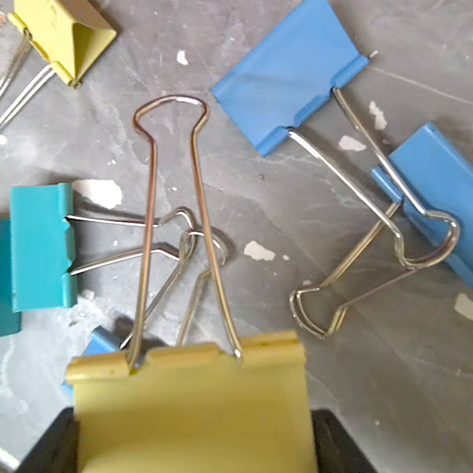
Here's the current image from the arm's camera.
Q1. In this gripper camera view, is the blue clip at (307, 59) too wide to fit between fingers that open to 0.02 meters? Reply YES or NO.
A1. YES

Q2. Camera-relative depth: does the pale yellow folding binder clip at (195, 446) move closer or farther to get to the blue clip at (307, 59)?
A2. farther

Q3. Which direction, right or left, would a robot push the blue clip at (307, 59) to get it to the pale yellow folding binder clip at (195, 446)?
A3. left

